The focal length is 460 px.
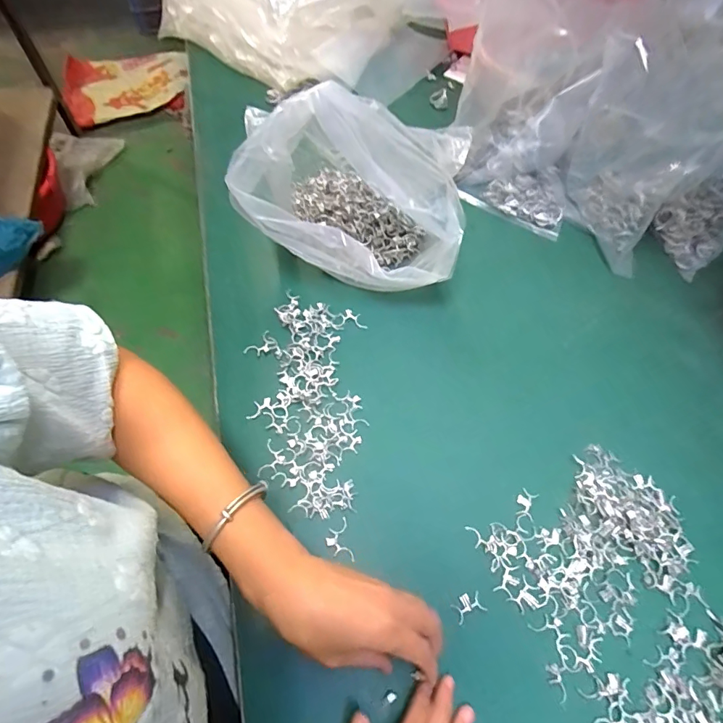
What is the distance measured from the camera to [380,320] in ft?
1.631

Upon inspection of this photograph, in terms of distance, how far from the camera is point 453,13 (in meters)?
0.694

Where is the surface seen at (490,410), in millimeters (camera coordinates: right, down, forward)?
(127, 48, 451)

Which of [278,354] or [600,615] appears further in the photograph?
[278,354]

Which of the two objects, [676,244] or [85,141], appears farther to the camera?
[85,141]

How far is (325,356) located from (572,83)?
41.4 centimetres

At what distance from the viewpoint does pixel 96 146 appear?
1574mm

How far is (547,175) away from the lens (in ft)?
1.933

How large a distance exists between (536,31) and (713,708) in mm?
680

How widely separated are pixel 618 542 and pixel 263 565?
297mm

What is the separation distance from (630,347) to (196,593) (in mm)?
503

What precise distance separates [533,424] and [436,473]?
11.1cm

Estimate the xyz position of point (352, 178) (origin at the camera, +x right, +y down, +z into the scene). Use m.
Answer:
(-0.011, -0.214, 0.537)

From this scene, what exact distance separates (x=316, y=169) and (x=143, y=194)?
1.202 m

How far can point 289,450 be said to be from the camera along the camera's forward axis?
1.362 feet

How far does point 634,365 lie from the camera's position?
1.585ft

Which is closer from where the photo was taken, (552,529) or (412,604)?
(412,604)

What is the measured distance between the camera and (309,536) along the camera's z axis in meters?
0.381

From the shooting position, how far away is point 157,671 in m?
0.209

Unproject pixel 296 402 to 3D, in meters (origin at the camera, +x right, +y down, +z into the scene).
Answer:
(-0.062, 0.040, 0.440)

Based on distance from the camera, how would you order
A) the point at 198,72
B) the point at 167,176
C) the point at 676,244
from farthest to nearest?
the point at 167,176 → the point at 198,72 → the point at 676,244

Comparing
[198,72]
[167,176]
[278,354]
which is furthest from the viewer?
[167,176]

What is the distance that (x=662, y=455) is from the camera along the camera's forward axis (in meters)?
0.442
